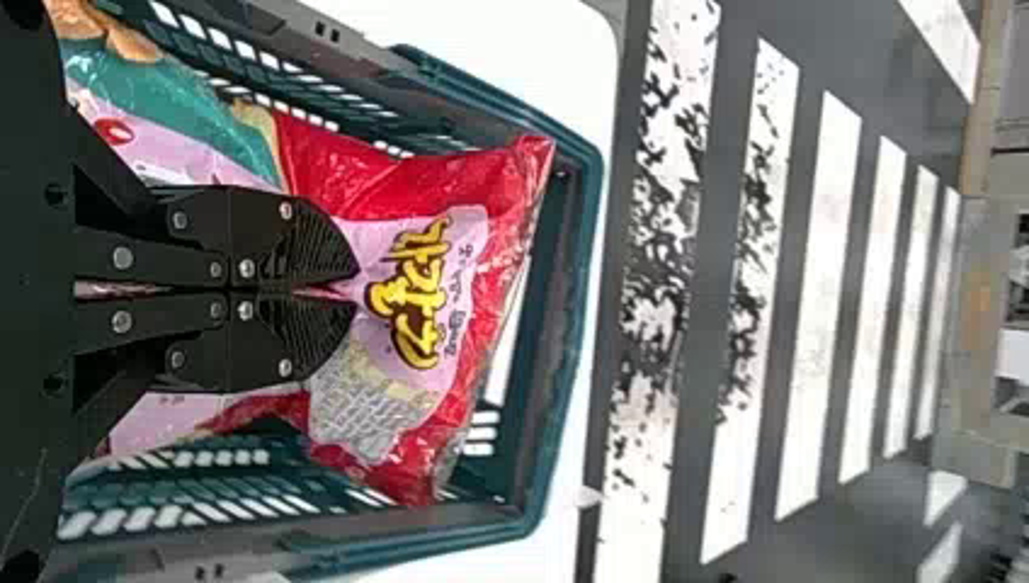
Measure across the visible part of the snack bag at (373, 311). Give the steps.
Actual size ≈ 15.6 cm
Opposite edges: (337, 467), (409, 159)
Apparent size = sqrt((409 - 337)^2 + (467 - 159)^2) = 316 px
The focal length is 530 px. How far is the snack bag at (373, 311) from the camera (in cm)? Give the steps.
Distance from the camera = focal length * actual size / apparent size = 530 * 15.6 / 316 = 26.2 cm
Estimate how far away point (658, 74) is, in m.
1.787
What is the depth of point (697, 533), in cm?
221.2
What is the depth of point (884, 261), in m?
3.575
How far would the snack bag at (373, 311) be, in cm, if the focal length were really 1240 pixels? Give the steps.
Distance from the camera = focal length * actual size / apparent size = 1240 * 15.6 / 316 = 61.2 cm
